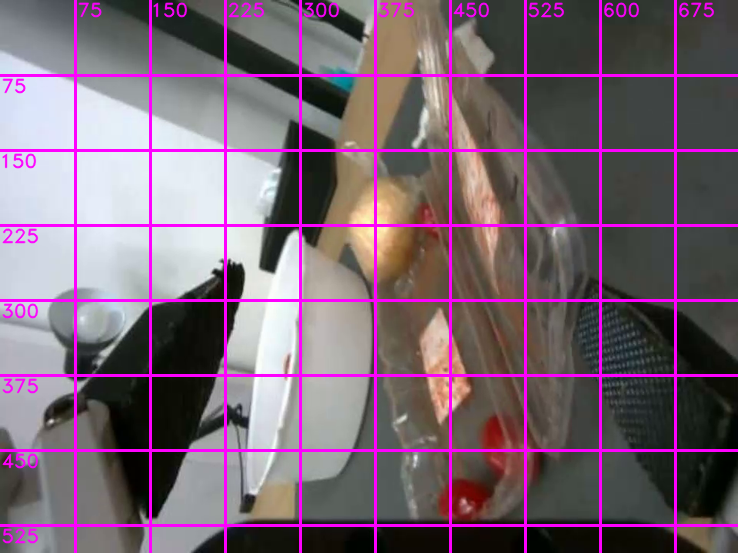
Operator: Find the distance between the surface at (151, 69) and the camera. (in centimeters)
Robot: Around 76.8 centimeters
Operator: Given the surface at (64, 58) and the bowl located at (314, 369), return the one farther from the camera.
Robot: The surface at (64, 58)
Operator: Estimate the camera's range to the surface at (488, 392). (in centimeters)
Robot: Around 22.9 centimeters
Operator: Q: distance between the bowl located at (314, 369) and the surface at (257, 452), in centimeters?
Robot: Around 17.7 centimeters
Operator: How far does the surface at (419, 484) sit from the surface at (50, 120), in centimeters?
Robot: Around 82.3 centimeters
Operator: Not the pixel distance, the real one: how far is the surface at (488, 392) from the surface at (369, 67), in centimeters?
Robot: Around 51.7 centimeters
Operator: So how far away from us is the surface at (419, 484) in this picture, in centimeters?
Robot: Around 24.1 centimeters
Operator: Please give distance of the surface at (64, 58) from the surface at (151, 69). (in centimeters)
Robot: Around 14.1 centimeters
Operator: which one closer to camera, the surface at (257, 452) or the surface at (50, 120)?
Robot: The surface at (257, 452)
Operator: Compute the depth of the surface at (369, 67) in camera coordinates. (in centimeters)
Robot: Around 63.2 centimeters
